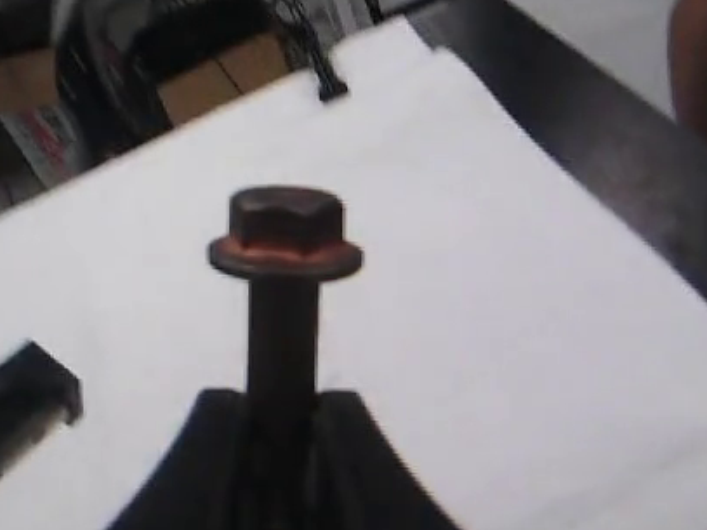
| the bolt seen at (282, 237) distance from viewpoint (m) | 0.116 |
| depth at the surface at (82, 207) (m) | 0.589 |
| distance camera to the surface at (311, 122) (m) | 0.576 |
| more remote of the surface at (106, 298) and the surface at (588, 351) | surface at (106, 298) |
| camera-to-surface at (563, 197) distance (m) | 0.468 |
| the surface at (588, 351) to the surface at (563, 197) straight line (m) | 0.101 |
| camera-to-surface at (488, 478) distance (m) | 0.374 |
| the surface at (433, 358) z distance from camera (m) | 0.422 |
